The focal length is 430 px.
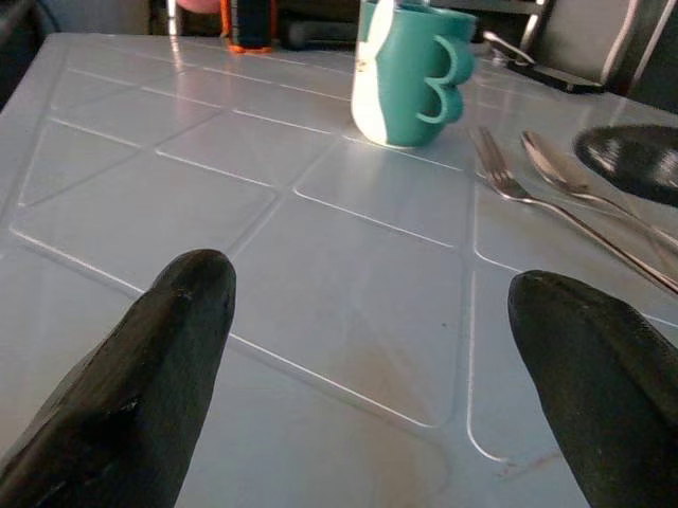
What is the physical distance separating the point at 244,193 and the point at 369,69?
133mm

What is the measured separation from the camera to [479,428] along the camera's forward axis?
13.3 cm

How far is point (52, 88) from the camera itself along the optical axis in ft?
1.225

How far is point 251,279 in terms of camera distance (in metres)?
0.181

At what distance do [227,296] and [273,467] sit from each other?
5.3 centimetres

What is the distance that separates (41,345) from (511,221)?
23.1 centimetres

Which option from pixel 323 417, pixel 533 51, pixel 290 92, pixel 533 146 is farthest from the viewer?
pixel 533 51

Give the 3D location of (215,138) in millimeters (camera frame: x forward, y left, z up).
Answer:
(310, 90, 83)

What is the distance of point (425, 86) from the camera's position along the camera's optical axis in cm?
28.6

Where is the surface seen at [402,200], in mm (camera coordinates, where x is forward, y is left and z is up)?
(257, -37, 32)

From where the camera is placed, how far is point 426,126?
304mm

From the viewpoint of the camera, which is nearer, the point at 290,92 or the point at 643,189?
the point at 643,189

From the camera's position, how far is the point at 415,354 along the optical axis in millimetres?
156

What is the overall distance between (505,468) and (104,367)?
0.367 ft

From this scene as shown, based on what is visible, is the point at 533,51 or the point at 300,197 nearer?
the point at 300,197

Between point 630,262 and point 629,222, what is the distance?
0.170ft

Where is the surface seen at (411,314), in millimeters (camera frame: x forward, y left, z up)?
(173, -29, -25)

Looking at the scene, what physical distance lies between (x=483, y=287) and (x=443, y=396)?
69 millimetres

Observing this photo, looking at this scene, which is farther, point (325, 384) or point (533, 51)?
point (533, 51)

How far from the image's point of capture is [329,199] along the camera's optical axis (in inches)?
9.79

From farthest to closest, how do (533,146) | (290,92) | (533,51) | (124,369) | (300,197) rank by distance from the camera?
(533,51) > (290,92) > (533,146) > (300,197) > (124,369)

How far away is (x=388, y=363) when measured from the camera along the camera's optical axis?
0.151 m

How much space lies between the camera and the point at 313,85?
46.1 cm
